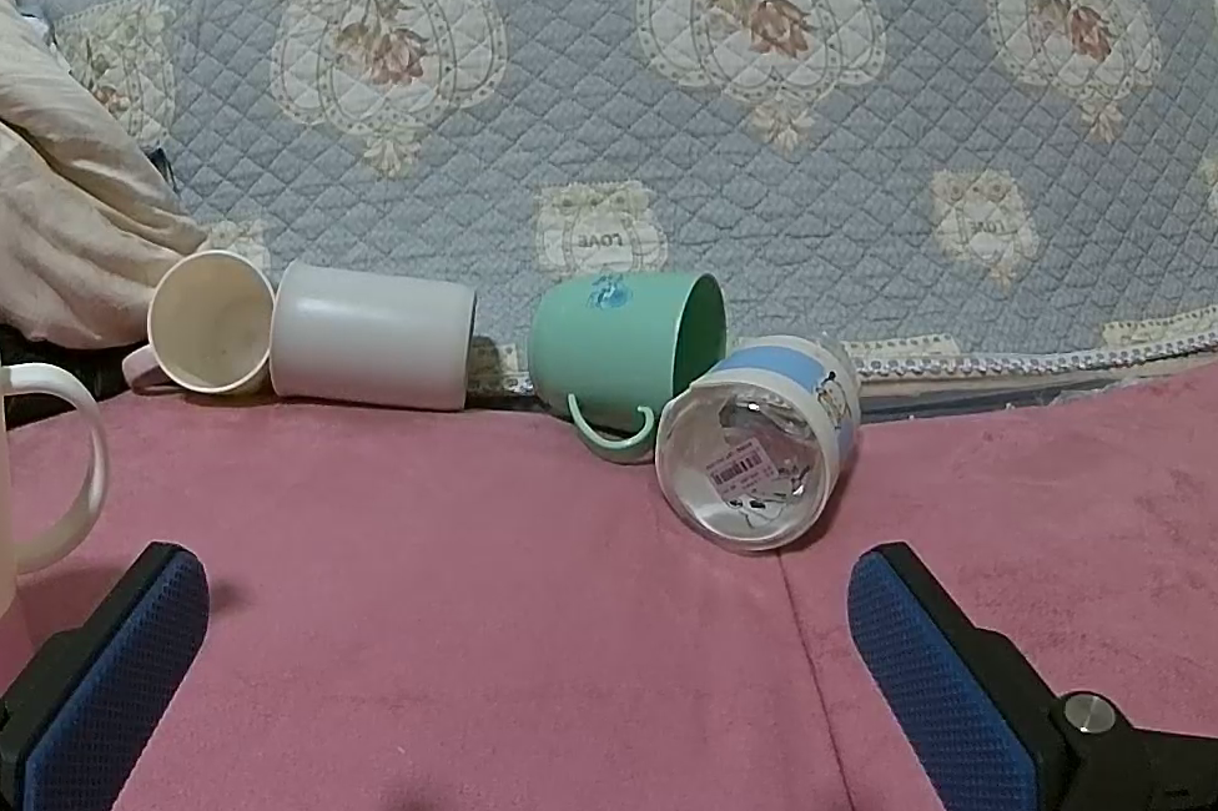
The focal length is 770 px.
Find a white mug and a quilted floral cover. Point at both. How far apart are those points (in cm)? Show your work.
White mug: at (355, 336), depth ≈ 41.0 cm
Quilted floral cover: at (944, 145), depth ≈ 50.6 cm
Gap in the image plane ≈ 42.9 cm
Depth gap = 50.6 - 41.0 = 9.6 cm
Total distance = √(gap in the image plane² + depth gap²) = √(42.9² + 9.6²) = 44.0 cm
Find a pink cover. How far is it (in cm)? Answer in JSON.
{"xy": [501, 797], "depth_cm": 17.4}
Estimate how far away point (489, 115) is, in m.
0.554
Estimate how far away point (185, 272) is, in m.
0.416
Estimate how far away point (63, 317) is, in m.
0.393
